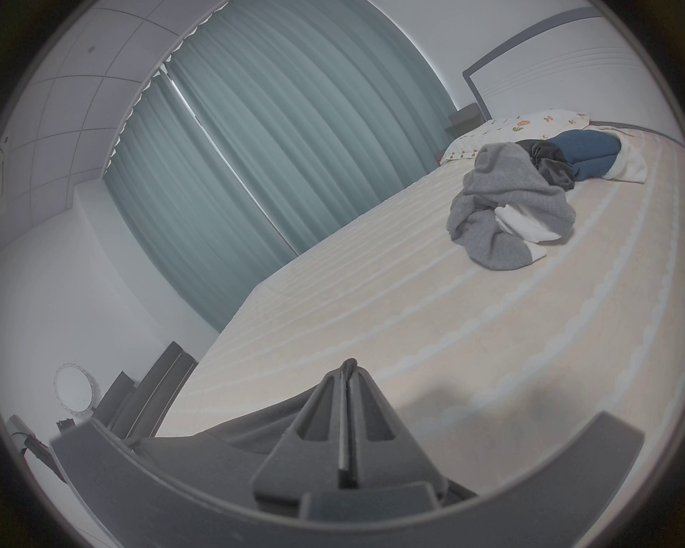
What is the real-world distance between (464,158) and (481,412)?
102.7 cm

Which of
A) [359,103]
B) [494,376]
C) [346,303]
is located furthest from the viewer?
[359,103]

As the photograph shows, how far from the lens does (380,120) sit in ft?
3.546

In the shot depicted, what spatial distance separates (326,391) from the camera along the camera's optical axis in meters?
0.074

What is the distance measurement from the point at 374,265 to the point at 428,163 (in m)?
1.274

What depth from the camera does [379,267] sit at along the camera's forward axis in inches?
16.83

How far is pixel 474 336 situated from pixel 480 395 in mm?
64

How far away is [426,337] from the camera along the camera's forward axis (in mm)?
209

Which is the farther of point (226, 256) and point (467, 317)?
point (226, 256)

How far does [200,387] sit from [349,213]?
1.363 meters

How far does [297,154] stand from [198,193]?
982 millimetres

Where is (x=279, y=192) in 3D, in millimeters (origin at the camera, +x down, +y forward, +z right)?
(-639, 1332, -488)

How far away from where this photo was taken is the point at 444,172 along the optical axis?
2.472 feet

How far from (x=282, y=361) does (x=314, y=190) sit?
126.2cm

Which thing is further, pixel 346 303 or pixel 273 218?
pixel 273 218

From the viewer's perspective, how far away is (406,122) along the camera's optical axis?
3.546ft

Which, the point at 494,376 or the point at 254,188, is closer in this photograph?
the point at 494,376

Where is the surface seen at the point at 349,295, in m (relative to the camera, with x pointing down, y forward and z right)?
(0.047, 0.411, 0.016)

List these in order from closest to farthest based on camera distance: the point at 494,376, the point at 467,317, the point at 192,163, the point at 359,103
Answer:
1. the point at 494,376
2. the point at 467,317
3. the point at 359,103
4. the point at 192,163

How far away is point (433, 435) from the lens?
119mm

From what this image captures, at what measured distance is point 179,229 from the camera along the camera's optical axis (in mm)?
1471

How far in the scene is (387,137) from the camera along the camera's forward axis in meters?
1.133

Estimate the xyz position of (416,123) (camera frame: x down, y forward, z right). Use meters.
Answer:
(-1.124, 1.090, 0.557)
